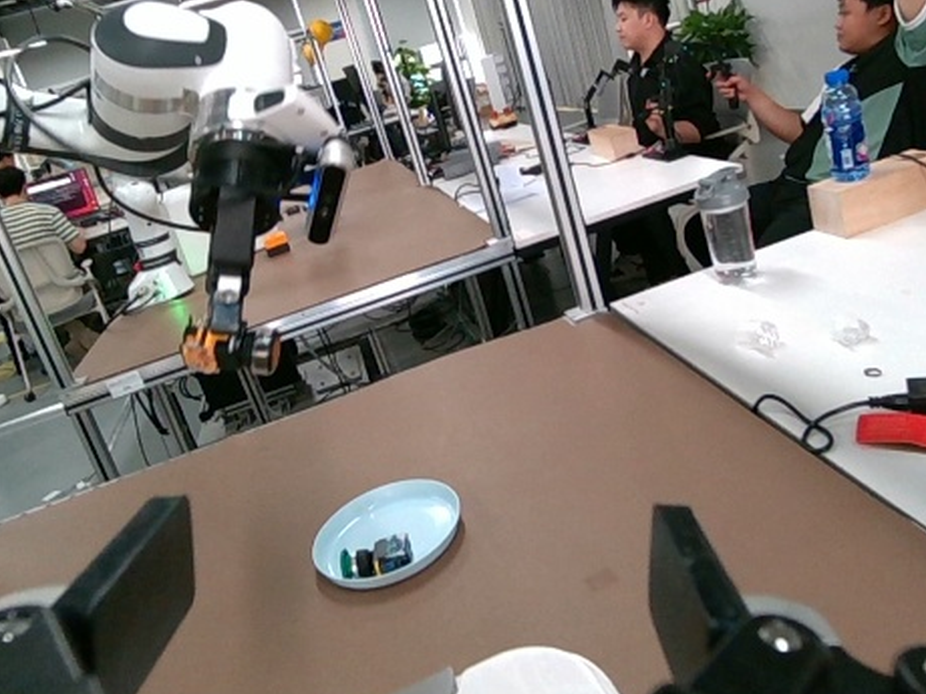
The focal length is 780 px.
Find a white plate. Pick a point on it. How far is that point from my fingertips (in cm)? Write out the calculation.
Where the fingertips would meet: at (428, 520), depth: about 16.4 cm
White plate: at (419, 509), depth: about 96.4 cm
Forward = object depth - fingertip depth = 96.4 - 16.4 = 80.0 cm
Right of the fingertips: about -6.4 cm
Down from the fingertips: about 27.9 cm
Distance = sqrt(forward^2 + right^2 + down^2) = sqrt(80.0^2 + (-6.4)^2 + 27.9^2) = 85.0 cm
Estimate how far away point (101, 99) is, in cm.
70.3
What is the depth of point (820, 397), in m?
0.985
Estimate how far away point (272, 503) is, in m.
1.095
